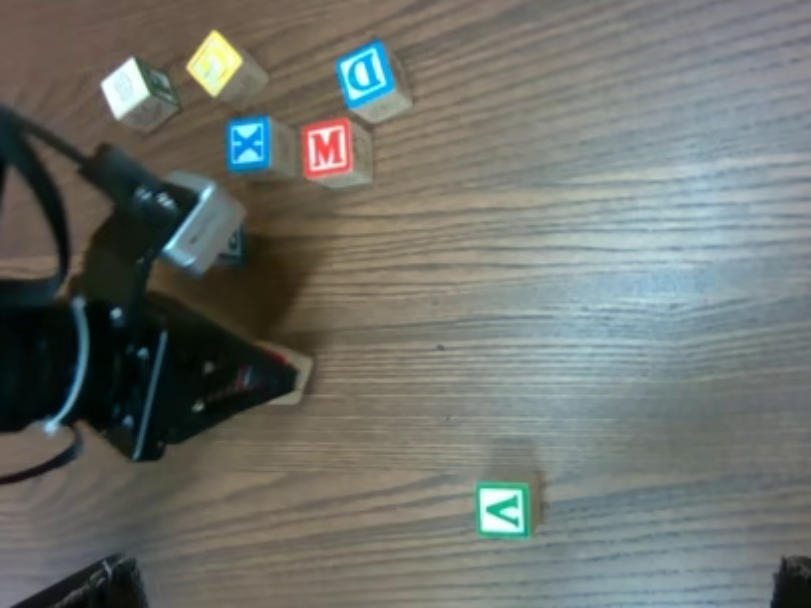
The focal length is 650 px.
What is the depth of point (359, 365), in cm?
39.9
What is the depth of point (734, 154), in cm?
32.9
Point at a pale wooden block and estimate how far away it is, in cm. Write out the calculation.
Location: (333, 138)
Edges: (303, 152), (373, 152)
Apparent size = 373 - 303 = 70 px
True size ~ 4.0 cm
Distance = focal length * true size / apparent size = 650 * 4.0 / 70 = 37.1 cm
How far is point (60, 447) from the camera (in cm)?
47.7
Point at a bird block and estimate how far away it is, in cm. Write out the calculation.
Location: (138, 90)
Edges: (113, 115), (166, 75)
Apparent size = sqrt((166 - 113)**2 + (115 - 75)**2) = 66 px
True size ~ 4.2 cm
Distance = focal length * true size / apparent size = 650 * 4.2 / 66 = 41.4 cm
